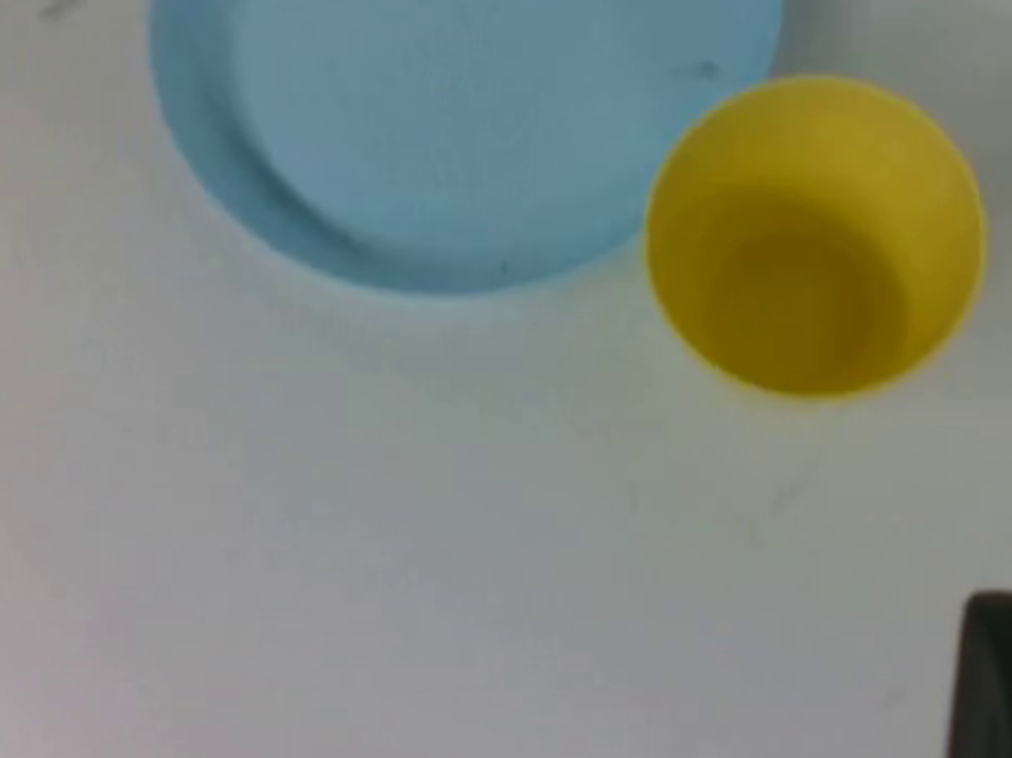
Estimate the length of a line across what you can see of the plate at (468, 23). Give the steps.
Actual size: about 18.8 cm
Edges: (150, 35), (778, 35)
Size in the image = 778 - 150 = 628 px
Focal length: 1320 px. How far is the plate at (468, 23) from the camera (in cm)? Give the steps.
Depth = focal length * actual size / size in the image = 1320 * 18.8 / 628 = 39.5 cm
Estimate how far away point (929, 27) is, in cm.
40.4
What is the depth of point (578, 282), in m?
0.396
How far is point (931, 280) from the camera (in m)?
0.357
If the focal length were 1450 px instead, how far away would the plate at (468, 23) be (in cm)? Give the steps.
Depth = focal length * actual size / size in the image = 1450 * 18.8 / 628 = 43.4 cm
